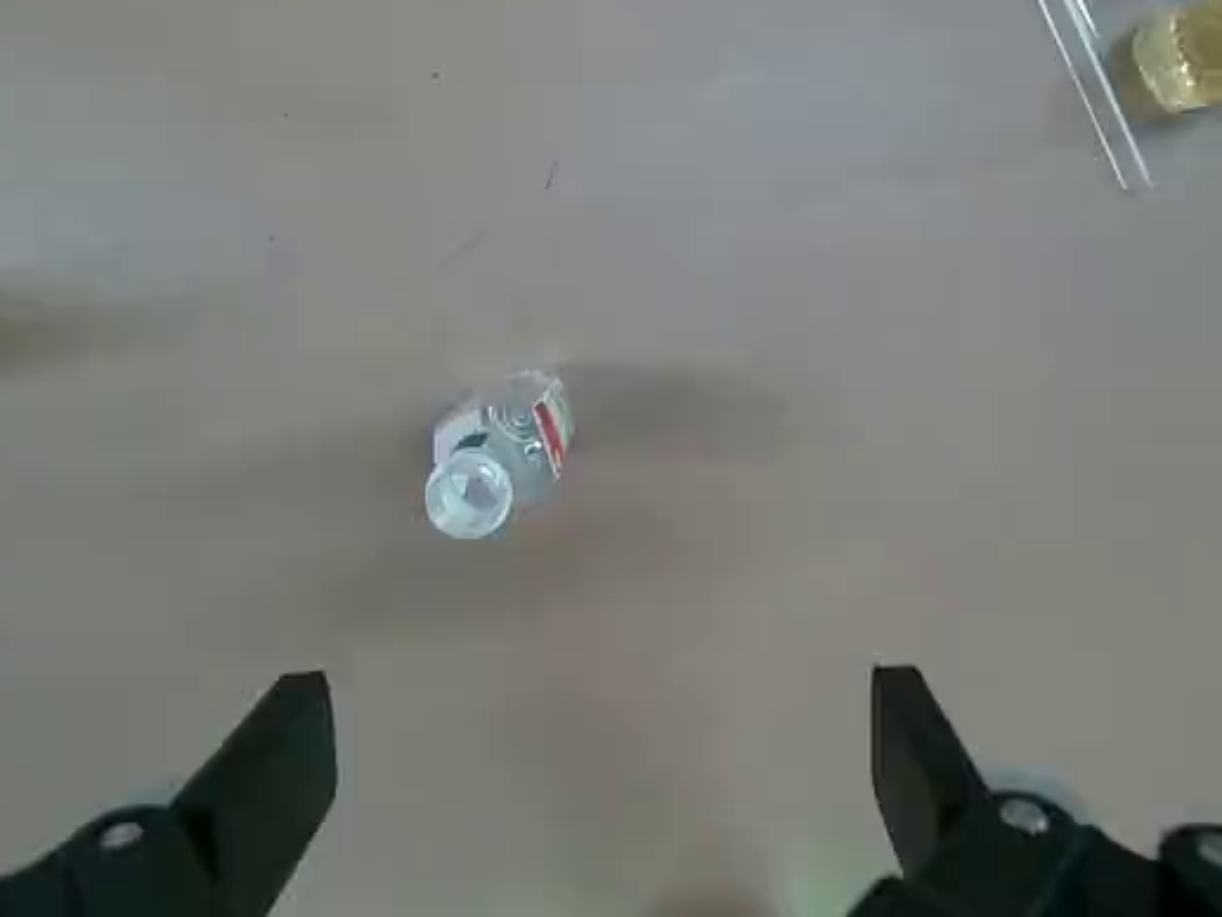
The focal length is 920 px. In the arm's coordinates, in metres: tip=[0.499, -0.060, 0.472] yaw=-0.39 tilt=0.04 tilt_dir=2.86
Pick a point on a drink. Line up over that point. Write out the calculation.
Drink: pixel (502, 445)
Where the gripper would land: (676, 351)
Gap right in the image: about -0.085 m
Gap up in the image: about -0.028 m
Image right, in the arm's axes = (cos(yaw), sin(yaw)) = (cos(-0.39), sin(-0.39)) = (0.925, -0.380)
Image up, in the arm's axes = (-sin(yaw), cos(yaw)) = (0.380, 0.925)
Move = gap right * image right + gap up * image up = -0.085 * (0.925, -0.380) + (-0.028) * (0.380, 0.925) = (-0.089, 0.006) m
Target = tip + move = (0.499, -0.060) + (-0.089, 0.006) = (0.410, -0.054) m
Length of the move = sqrt((-0.089)^2 + 0.006^2) = 0.089 m
Lined up to begin with (within 0.02 m)? 0.089 >= 0.02, so no
